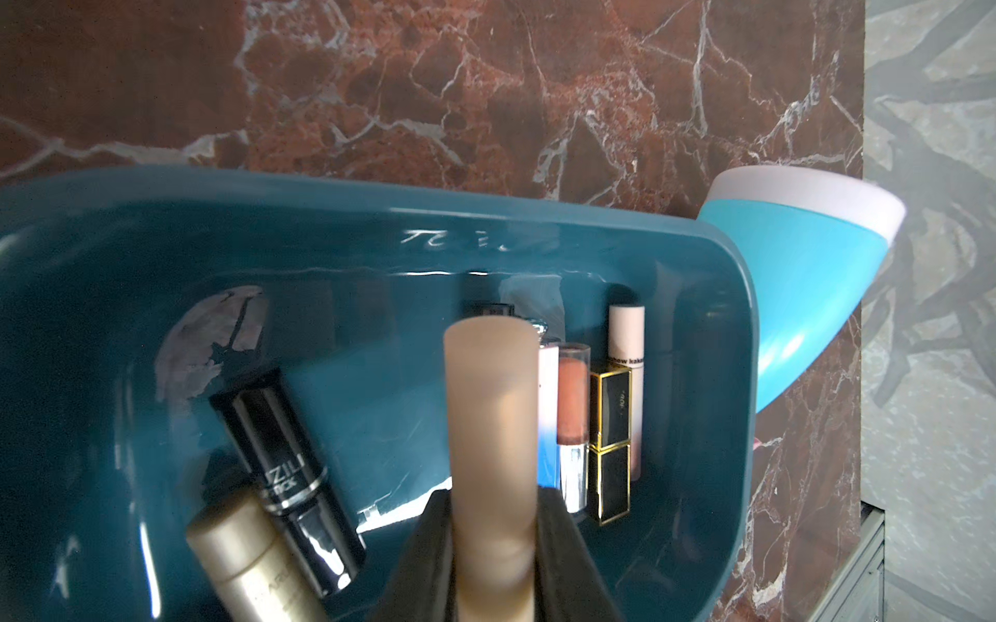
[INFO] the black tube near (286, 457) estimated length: 78 millimetres
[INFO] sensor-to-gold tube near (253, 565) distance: 111 millimetres
